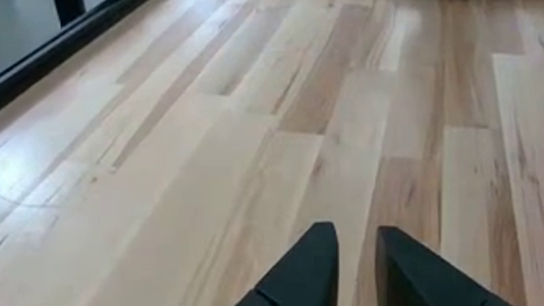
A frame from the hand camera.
what is distance of the spot at pixel (472, 5) to the camera
Use inches. 24.0 inches
Can you tell how far the spot at pixel (294, 264) is from the camera? Use inches. 3.3 inches
For the spot at pixel (76, 246) and the spot at pixel (163, 171), whose distance to the camera is larger? The spot at pixel (163, 171)
Report the depth difference of the spot at pixel (72, 18) with respect to the spot at pixel (113, 249). Use inches. 13.3 inches
Compute the depth of the spot at pixel (146, 41) in camera coordinates. Use inches. 22.4 inches
